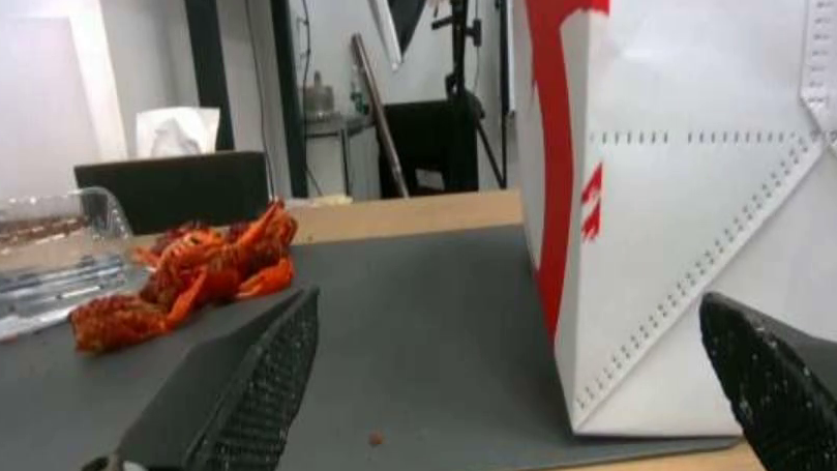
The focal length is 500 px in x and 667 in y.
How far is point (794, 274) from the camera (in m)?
0.18
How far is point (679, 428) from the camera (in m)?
0.20
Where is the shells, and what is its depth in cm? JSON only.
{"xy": [196, 272], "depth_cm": 41.5}
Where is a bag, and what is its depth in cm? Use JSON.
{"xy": [745, 173], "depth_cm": 17.8}
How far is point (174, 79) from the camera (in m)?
0.92
